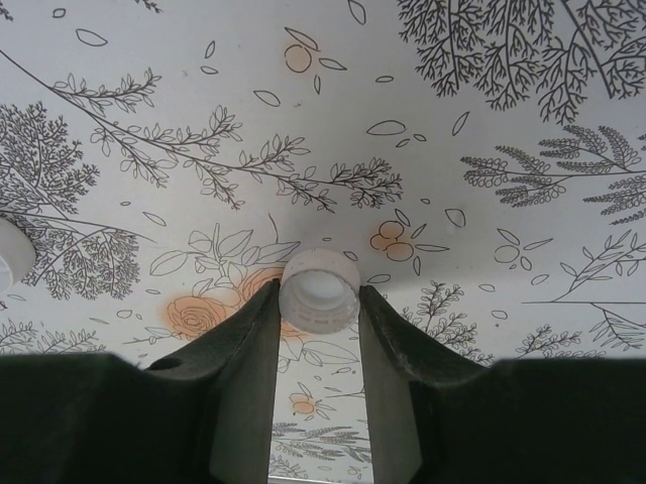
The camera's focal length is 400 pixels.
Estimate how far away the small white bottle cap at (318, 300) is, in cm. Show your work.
Real span ≈ 3.1 cm
Edges: (317, 334), (321, 249)
Apparent span = √((321 − 317)² + (334 − 249)²) = 85 px
Depth = focal length × real span ÷ apparent span = 400 × 3.1 ÷ 85 = 14.6 cm
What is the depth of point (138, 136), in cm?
12.6
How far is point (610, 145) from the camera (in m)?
0.114
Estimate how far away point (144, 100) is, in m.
0.119
